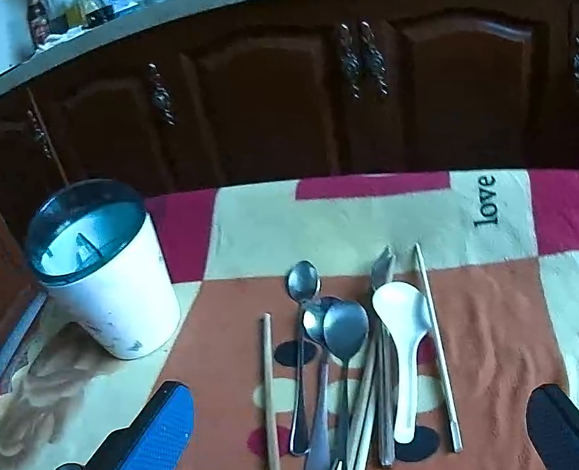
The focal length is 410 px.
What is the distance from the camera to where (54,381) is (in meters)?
0.367

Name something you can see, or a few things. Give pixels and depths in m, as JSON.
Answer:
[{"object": "white plastic rice spoon", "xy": [403, 333], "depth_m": 0.315}, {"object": "large steel spoon", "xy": [346, 326], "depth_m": 0.334}, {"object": "smaller steel spoon", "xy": [304, 281], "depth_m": 0.396}]

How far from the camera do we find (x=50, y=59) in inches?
31.14

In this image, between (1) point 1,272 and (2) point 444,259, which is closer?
(2) point 444,259

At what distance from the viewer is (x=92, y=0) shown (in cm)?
97.3

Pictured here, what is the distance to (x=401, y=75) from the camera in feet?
2.347

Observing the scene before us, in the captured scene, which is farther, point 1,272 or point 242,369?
point 1,272

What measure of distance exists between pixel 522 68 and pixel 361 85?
31.2cm

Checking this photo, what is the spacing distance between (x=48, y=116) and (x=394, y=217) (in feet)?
3.061

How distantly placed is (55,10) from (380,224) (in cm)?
126.4

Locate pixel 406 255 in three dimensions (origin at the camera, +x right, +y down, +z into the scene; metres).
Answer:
(0.113, 0.020, 0.390)

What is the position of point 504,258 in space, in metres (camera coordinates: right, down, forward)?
(0.202, 0.020, 0.354)

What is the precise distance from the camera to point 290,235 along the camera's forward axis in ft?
1.404

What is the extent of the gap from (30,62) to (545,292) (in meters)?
1.104

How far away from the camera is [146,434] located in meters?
0.088

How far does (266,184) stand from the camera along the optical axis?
0.460 metres

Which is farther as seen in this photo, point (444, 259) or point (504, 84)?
point (504, 84)

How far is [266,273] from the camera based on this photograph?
420 mm
